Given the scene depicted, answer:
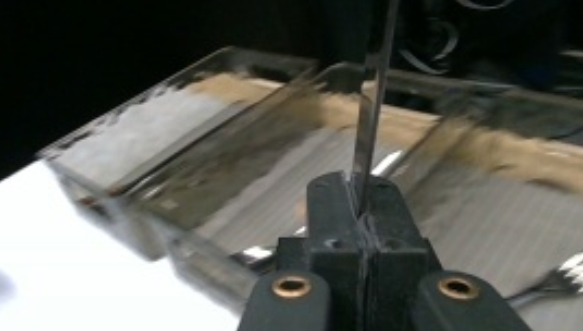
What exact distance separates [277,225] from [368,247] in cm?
34.8

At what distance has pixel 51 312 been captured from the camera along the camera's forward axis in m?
0.397

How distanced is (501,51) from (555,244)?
4.471 feet

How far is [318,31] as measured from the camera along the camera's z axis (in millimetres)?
1537

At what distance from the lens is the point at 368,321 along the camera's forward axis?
0.265 feet

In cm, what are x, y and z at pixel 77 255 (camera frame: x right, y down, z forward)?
(-20.4, 8.6, 45.2)

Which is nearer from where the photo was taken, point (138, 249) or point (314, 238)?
point (314, 238)

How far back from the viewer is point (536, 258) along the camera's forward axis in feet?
1.116

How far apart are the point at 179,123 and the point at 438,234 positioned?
35.0 centimetres

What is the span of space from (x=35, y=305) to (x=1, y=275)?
0.073 metres

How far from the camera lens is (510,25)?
1462 mm

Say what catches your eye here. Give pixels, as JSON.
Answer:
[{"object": "stick", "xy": [381, 55]}]

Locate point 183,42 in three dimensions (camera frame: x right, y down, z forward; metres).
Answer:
(-0.302, -0.346, 1.342)

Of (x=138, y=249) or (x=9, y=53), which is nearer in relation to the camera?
(x=138, y=249)

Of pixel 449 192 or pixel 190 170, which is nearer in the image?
pixel 449 192

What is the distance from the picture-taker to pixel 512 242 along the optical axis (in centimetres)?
35.5

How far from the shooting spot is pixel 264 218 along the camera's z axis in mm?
437

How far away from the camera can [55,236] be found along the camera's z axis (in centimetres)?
48.5
